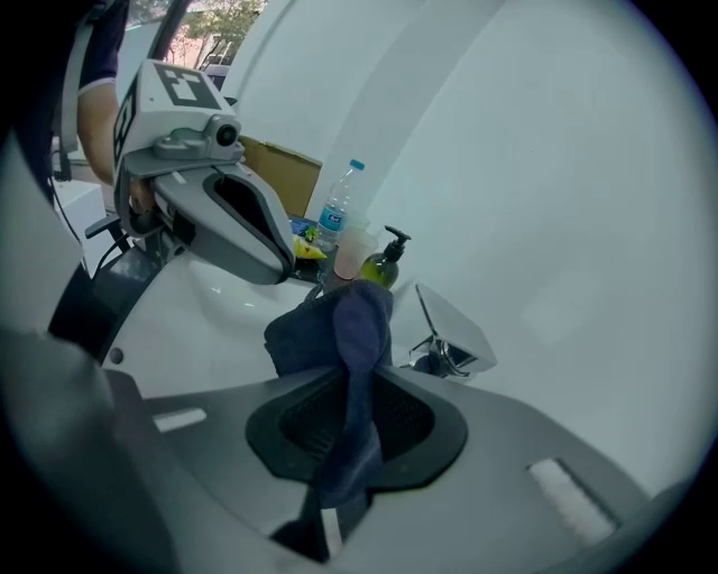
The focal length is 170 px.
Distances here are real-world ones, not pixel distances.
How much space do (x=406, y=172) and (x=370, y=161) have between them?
0.13m

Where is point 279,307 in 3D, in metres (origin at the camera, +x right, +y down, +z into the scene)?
(-0.133, 0.038, 0.259)

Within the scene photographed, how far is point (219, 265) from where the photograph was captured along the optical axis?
0.09m

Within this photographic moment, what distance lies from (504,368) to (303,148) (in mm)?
897

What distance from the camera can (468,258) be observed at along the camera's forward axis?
0.20 m

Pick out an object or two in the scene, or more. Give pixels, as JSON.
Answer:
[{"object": "faucet", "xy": [456, 331]}, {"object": "cloth", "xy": [336, 326]}]

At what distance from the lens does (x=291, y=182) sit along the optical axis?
2.143 feet

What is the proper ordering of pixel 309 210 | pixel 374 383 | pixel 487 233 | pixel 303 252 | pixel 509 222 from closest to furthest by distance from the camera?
pixel 374 383
pixel 509 222
pixel 487 233
pixel 303 252
pixel 309 210

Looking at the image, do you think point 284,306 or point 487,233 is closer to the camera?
point 487,233

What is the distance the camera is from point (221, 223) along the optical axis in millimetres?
80

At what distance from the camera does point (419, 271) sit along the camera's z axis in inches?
11.29

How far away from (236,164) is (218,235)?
8.3cm

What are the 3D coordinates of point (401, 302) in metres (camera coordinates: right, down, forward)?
(0.073, 0.033, 0.305)

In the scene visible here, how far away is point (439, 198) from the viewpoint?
0.27m

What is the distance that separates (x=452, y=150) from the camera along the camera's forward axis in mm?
252

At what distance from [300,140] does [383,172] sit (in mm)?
421

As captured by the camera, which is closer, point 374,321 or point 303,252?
point 374,321

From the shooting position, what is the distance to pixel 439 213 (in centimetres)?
26.8
